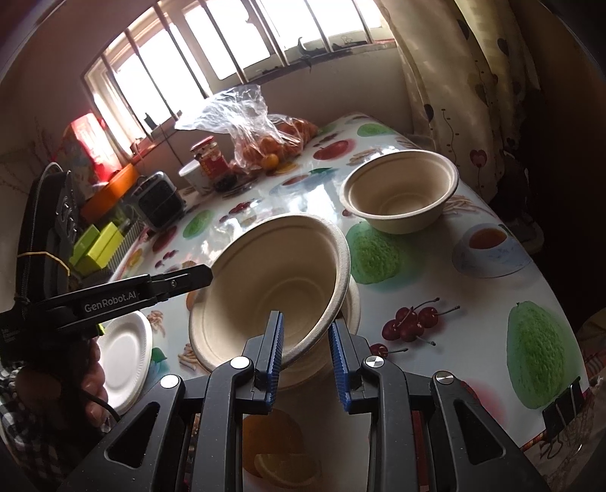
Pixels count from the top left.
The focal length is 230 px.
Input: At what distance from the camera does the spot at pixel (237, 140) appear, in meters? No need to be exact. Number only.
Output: 0.49
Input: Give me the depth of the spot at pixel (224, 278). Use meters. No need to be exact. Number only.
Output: 0.19
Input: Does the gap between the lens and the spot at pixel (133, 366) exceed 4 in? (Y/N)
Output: Y
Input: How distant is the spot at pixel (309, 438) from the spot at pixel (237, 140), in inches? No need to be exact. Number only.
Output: 23
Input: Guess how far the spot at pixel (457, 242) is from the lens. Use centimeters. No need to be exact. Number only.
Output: 20
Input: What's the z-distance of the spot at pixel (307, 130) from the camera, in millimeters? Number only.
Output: 530
